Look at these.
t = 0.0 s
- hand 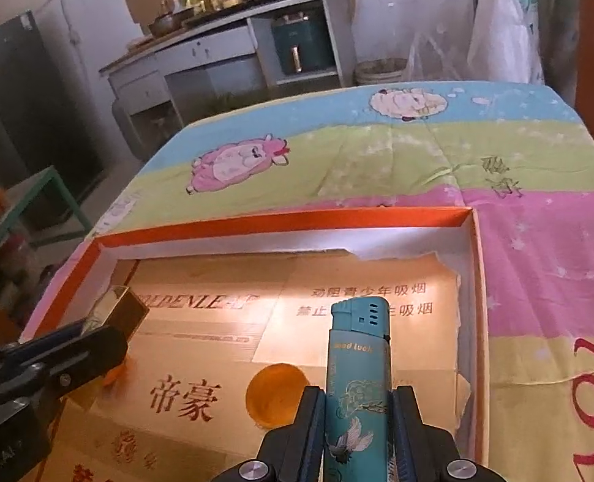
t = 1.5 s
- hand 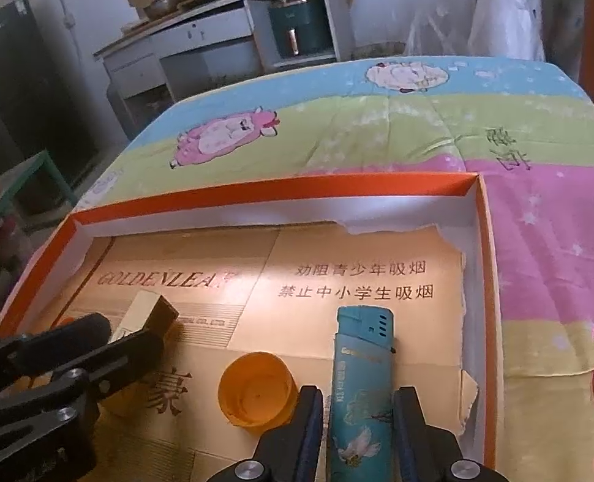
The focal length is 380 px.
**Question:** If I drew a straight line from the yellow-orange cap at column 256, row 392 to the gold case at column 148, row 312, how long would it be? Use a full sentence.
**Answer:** The distance separating the yellow-orange cap at column 256, row 392 and the gold case at column 148, row 312 is roughly 2.7 inches.

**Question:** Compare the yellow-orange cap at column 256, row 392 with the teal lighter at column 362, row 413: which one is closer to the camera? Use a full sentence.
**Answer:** For the yellow-orange cap at column 256, row 392 versus the teal lighter at column 362, row 413, closer to the camera is the teal lighter.

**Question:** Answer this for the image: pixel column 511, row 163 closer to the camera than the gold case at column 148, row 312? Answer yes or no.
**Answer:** No

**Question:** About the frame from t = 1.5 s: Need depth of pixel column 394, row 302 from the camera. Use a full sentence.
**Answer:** The distance from the camera to pixel column 394, row 302 comes out to 6.2 inches.

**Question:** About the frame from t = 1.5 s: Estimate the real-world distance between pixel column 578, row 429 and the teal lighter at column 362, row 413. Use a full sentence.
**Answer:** The actual distance between pixel column 578, row 429 and the teal lighter at column 362, row 413 is close to 3.3 inches.

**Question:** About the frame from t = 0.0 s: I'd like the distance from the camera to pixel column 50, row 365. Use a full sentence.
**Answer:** Measured from the camera, pixel column 50, row 365 is 4.7 inches away.

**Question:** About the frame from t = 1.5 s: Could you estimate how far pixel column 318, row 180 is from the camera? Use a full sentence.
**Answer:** The camera sees pixel column 318, row 180 at a depth of 7.6 inches.

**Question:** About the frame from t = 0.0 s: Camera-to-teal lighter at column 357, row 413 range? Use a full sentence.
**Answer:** The camera sees the teal lighter at column 357, row 413 at a depth of 4.1 inches.

